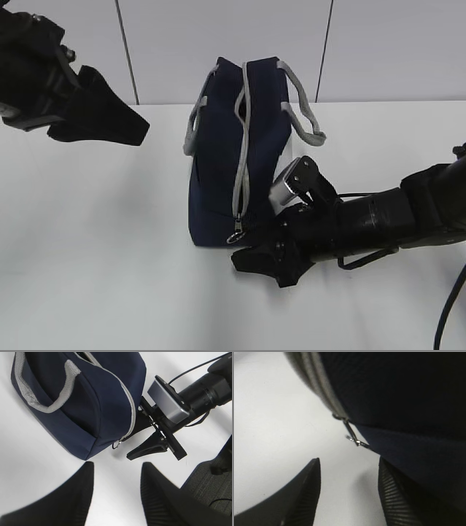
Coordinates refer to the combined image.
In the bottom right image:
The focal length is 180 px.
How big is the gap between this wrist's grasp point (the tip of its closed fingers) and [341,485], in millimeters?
58

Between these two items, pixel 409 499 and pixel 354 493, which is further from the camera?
pixel 354 493

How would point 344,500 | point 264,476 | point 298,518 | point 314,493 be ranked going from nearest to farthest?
1. point 298,518
2. point 314,493
3. point 344,500
4. point 264,476

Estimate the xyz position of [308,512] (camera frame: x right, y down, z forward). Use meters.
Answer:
(-0.021, 0.040, 0.090)

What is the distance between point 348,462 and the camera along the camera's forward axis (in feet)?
0.599

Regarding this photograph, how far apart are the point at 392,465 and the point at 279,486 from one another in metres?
0.143

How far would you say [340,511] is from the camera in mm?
160

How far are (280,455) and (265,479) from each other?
0.031 m

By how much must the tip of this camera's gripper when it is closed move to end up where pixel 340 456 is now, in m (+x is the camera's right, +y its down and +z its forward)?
(-0.010, 0.001, 0.068)

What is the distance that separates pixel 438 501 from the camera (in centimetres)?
7.1

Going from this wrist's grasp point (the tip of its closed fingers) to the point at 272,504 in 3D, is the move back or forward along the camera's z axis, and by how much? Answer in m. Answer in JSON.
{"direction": "back", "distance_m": 0.052}

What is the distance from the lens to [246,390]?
1.052ft

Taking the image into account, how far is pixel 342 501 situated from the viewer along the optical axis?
0.164m

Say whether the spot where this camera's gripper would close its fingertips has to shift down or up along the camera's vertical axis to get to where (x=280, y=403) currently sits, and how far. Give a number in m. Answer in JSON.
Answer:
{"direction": "up", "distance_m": 0.070}

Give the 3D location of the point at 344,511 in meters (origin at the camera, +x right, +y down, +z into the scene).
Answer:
(-0.006, 0.070, 0.159)

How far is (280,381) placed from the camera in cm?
30.1

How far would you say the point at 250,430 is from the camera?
260 millimetres

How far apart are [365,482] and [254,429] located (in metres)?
0.186

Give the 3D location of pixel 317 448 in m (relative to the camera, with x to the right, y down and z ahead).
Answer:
(-0.039, 0.019, 0.204)

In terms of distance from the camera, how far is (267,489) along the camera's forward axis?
19.7 centimetres

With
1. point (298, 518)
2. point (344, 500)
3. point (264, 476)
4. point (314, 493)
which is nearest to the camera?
point (298, 518)

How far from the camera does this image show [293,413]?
0.250 metres

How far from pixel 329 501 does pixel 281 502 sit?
10.5 cm

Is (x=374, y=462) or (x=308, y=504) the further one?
(x=374, y=462)

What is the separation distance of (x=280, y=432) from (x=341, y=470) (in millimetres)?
109

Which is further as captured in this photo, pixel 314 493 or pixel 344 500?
pixel 344 500

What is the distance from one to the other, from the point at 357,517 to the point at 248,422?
8.50 inches
